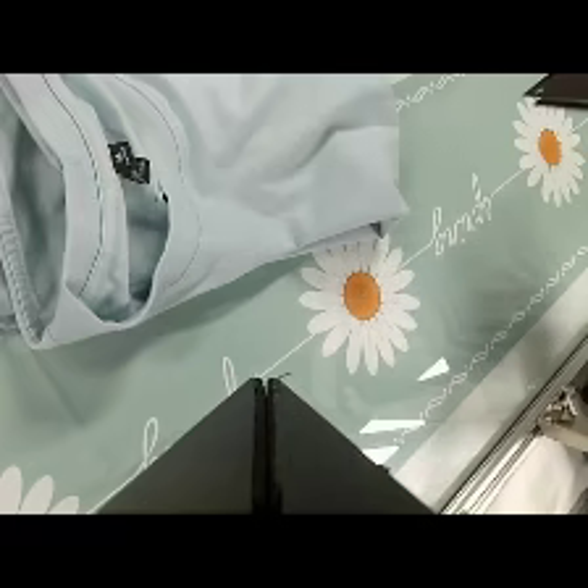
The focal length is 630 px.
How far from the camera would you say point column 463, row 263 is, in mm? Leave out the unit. 563
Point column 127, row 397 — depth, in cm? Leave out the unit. 38.0
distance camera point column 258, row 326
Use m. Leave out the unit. 0.438
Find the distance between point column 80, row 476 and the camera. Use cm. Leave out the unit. 36.0
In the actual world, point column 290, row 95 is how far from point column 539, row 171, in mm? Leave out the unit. 310
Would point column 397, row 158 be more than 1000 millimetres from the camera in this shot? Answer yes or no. no
